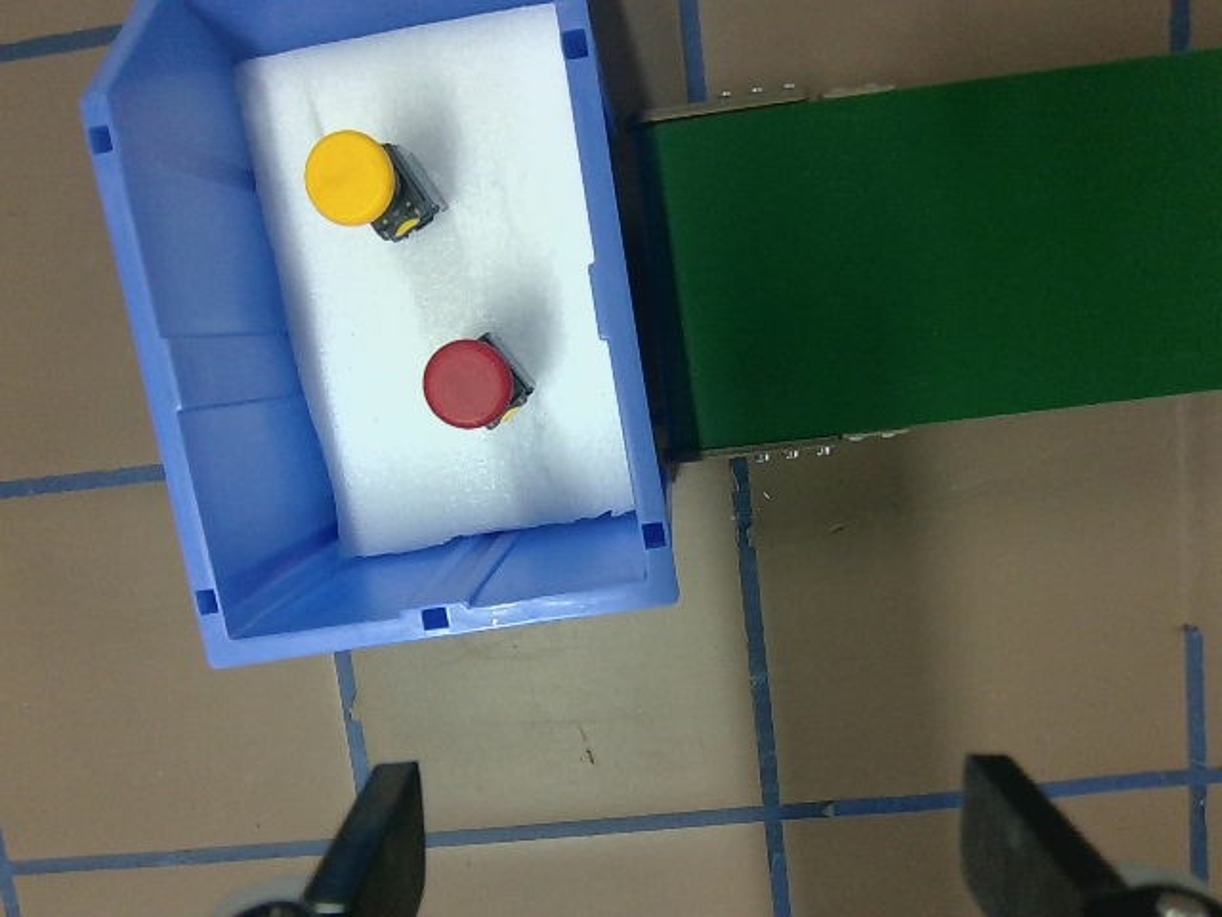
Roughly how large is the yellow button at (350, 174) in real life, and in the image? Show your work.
Actual size ≈ 3.8 cm
Opposite edges: (350, 130), (350, 224)
Apparent size = 224 - 130 = 94 px
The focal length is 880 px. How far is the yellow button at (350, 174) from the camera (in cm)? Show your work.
Depth = focal length × actual size / apparent size = 880 × 3.8 / 94 = 35.6 cm
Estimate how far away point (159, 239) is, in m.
0.380
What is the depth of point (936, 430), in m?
0.471
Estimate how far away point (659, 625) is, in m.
0.494
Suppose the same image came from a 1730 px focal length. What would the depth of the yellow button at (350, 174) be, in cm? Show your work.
Depth = focal length × actual size / apparent size = 1730 × 3.8 / 94 = 69.9 cm
